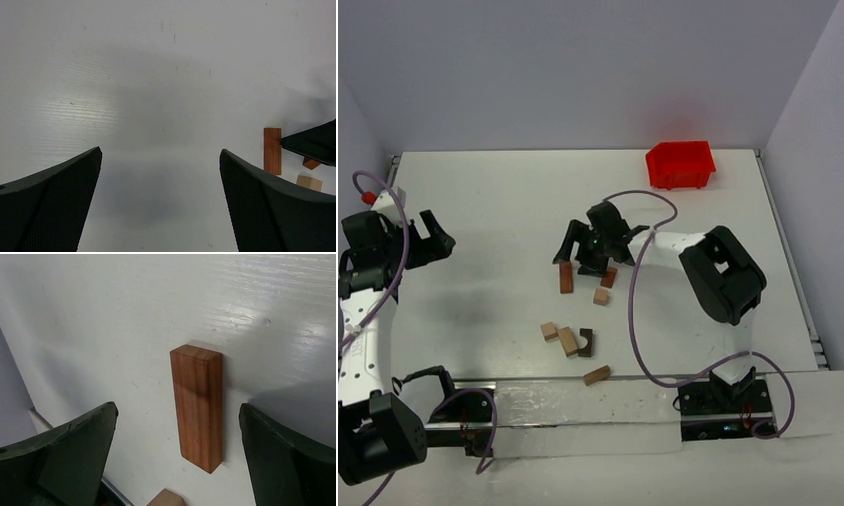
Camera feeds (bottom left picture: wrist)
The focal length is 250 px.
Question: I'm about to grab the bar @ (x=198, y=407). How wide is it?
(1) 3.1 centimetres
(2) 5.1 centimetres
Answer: 1

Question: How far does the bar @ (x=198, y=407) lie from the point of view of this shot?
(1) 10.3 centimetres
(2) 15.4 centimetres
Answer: 2

